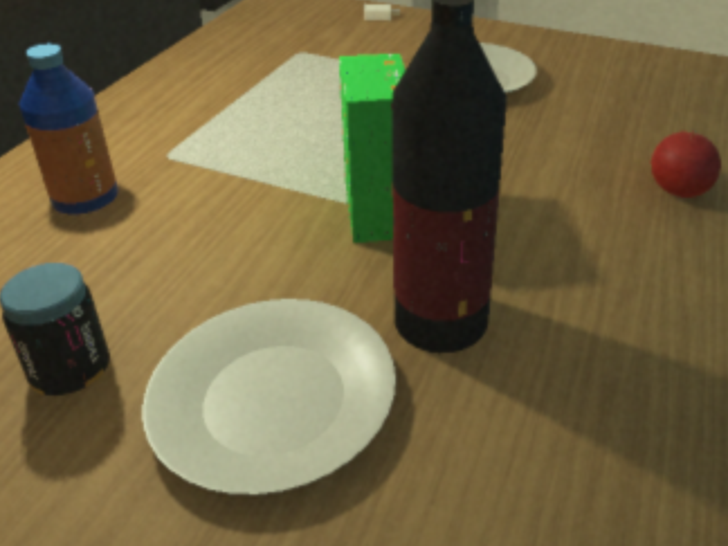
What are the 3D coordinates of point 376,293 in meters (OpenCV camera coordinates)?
(0.013, 0.018, 0.749)

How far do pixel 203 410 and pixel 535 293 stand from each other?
31.8 centimetres

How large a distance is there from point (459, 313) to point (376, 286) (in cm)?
12.3

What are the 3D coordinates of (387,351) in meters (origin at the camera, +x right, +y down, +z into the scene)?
(0.021, 0.065, 0.665)

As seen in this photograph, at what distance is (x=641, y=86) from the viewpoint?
3.469ft

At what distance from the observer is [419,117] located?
0.540 meters

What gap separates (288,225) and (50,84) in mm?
271

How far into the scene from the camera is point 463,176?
22.19 inches

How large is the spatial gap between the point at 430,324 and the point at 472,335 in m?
0.045

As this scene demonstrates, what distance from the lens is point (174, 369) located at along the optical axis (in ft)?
2.190

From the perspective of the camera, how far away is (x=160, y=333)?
0.722 metres

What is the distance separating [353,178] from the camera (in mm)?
753

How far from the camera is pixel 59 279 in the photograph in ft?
2.088

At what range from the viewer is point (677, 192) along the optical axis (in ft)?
2.706

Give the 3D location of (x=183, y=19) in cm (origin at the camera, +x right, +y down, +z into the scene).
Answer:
(-34.3, -48.4, 145.9)

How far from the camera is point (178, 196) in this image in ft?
2.896
